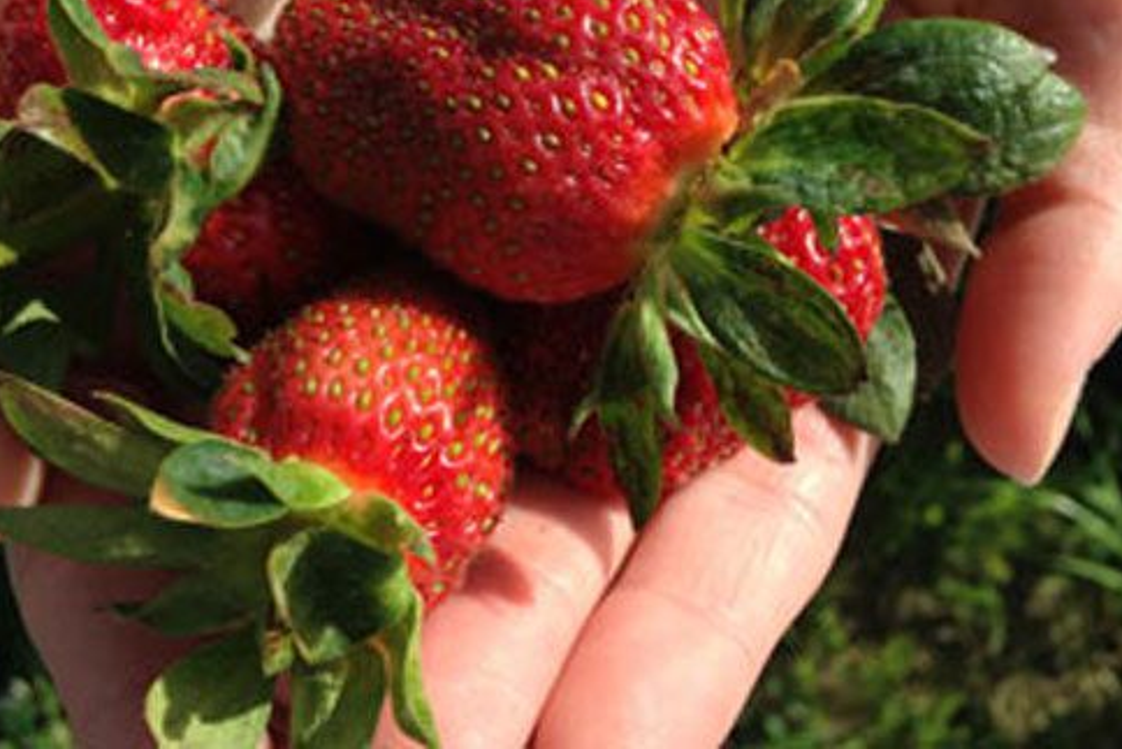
d(the strawberry calyx at (831, 168), the green leaf at (970, 91)) (mm): 16
range to the green leaf at (970, 91) (mm): 280
